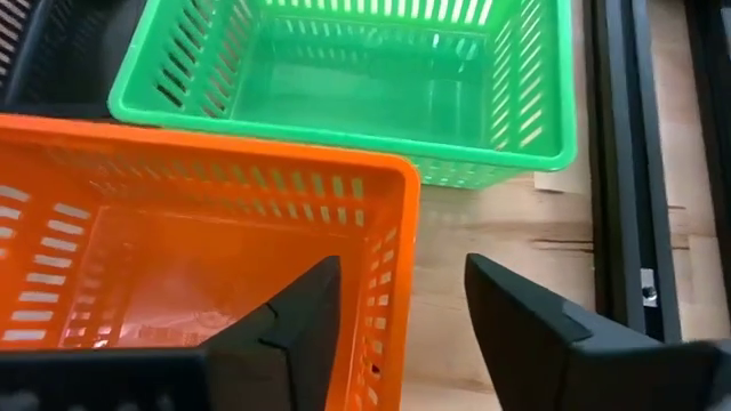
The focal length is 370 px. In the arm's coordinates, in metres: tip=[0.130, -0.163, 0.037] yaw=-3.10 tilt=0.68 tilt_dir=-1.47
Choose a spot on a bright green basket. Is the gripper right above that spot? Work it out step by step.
Bright green basket: pixel (430, 80)
Spot straight below the gripper: (403, 286)
Error right in the image ≈ 0.017 m
Error up in the image ≈ 0.106 m
Image right, in the arm's axes = (cos(yaw), sin(yaw)) = (cos(-3.10), sin(-3.10)) = (-0.999, -0.042)
Image up, in the arm's axes = (-sin(yaw), cos(yaw)) = (0.042, -0.999)
Move = error right · image right + error up · image up = 0.017 · (-0.999, -0.042) + 0.106 · (0.042, -0.999) = (-0.013, -0.107) m
New position = tip + move = (0.130, -0.163) + (-0.013, -0.107) = (0.117, -0.270) m
Distance to move = √((-0.013)² + (-0.107)²) = 0.108 m
Lined up (within 0.02 m)? 0.108 ≥ 0.02, so no
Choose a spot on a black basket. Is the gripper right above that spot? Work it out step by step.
Black basket: pixel (64, 35)
Spot straight below the gripper: (403, 286)
Error right in the image ≈ -0.185 m
Error up in the image ≈ 0.136 m
Image right, in the arm's axes = (cos(yaw), sin(yaw)) = (cos(-3.10), sin(-3.10)) = (-0.999, -0.042)
Image up, in the arm's axes = (-sin(yaw), cos(yaw)) = (0.042, -0.999)
Move = error right · image right + error up · image up = -0.185 · (-0.999, -0.042) + 0.136 · (0.042, -0.999) = (0.191, -0.128) m
New position = tip + move = (0.130, -0.163) + (0.191, -0.128) = (0.321, -0.291) m
Distance to move = √(0.191² + (-0.128)²) = 0.230 m
Lined up (within 0.02 m)? 0.230 ≥ 0.02, so no
